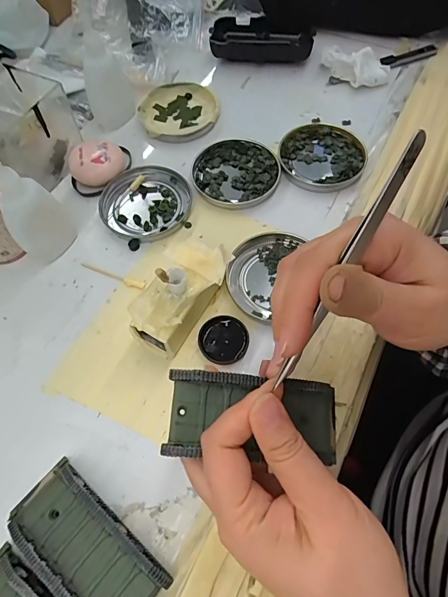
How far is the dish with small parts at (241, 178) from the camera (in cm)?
35.4
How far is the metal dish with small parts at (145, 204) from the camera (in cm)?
34.3
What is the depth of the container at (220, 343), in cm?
28.1
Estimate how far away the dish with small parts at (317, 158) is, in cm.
36.2
